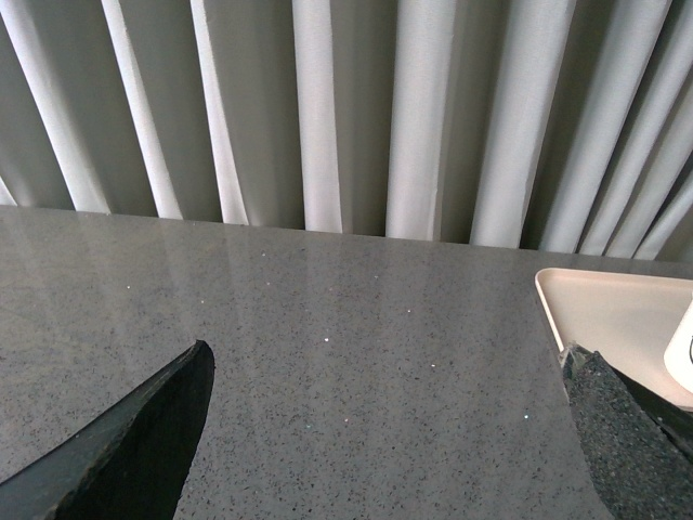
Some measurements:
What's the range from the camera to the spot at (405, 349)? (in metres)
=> 0.458 meters
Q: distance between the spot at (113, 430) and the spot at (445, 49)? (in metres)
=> 0.541 meters
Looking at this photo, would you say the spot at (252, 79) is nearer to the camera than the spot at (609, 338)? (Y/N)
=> N
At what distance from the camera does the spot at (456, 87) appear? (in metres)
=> 0.542 meters
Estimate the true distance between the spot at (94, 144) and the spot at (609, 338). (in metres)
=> 0.770 meters
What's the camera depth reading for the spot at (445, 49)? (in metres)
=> 0.505 meters
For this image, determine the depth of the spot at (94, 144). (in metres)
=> 0.678 meters
